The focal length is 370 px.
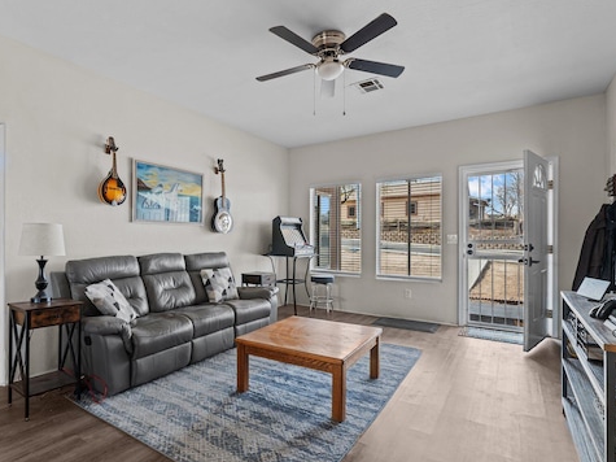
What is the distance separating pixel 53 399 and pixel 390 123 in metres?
4.85

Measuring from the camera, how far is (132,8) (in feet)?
8.25

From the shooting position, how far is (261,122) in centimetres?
506

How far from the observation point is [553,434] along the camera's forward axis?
2322 mm

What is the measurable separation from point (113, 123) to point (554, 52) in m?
4.10

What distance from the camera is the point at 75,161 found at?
3.31m

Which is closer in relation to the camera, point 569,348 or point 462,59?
point 569,348

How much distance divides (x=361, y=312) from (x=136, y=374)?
12.1ft

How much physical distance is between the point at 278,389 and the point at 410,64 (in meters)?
3.05

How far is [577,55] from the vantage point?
338 cm

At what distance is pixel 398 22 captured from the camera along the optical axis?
9.20 feet

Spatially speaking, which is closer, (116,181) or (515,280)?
(116,181)

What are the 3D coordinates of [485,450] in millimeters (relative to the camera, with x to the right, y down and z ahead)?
(997, 1247, 2114)

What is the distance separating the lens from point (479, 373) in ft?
10.9

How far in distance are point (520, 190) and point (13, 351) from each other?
5.67m

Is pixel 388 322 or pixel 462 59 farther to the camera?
pixel 388 322

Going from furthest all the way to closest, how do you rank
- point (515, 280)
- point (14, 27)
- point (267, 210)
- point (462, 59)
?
point (267, 210), point (515, 280), point (462, 59), point (14, 27)

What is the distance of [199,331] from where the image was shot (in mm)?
3235

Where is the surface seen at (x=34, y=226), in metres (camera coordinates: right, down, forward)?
(-1.98, -0.03, 2.50)

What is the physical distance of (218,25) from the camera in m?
2.74

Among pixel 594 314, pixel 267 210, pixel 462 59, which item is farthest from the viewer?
pixel 267 210

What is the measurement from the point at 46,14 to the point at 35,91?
29.0 inches

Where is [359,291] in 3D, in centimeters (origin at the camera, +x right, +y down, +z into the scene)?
(79, 95, 574)
